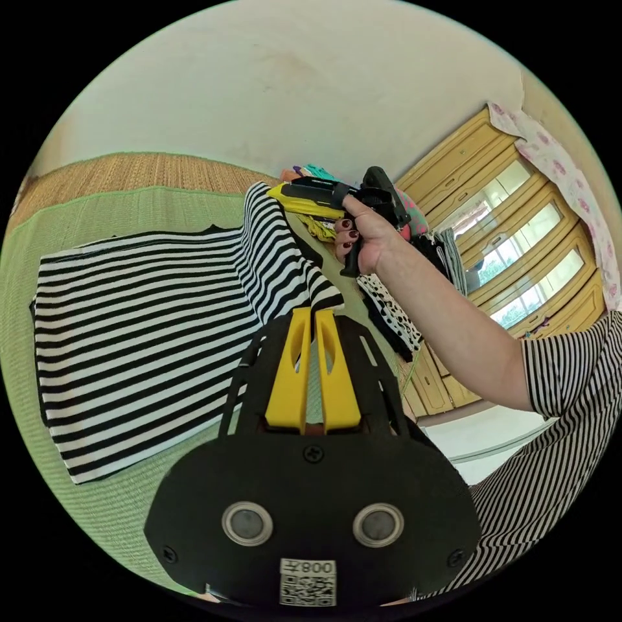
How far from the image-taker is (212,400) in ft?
0.578

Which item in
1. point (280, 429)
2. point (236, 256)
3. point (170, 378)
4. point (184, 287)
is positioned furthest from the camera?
point (236, 256)

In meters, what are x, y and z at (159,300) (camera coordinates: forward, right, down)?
(0.183, -0.199, -0.022)

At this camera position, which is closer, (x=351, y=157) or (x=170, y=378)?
(x=170, y=378)

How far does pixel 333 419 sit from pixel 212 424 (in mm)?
177

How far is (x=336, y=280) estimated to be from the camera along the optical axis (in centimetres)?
51.6

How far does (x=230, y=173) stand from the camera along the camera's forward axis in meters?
0.460

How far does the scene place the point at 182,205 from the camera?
278 millimetres

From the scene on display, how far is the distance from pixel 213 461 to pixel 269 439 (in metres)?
0.021

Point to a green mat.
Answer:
(129, 207)

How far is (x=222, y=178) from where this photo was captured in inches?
16.44

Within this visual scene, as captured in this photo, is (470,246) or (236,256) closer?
(236,256)

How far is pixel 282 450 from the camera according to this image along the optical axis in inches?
1.87

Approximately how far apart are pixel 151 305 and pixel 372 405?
0.838 ft

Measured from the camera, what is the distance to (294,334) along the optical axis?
102 mm

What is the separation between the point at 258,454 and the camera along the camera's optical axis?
0.151ft

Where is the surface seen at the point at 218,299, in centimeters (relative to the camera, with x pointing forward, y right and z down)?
(24.4, -14.1, -2.5)

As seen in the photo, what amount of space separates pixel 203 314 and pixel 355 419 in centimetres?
23.1
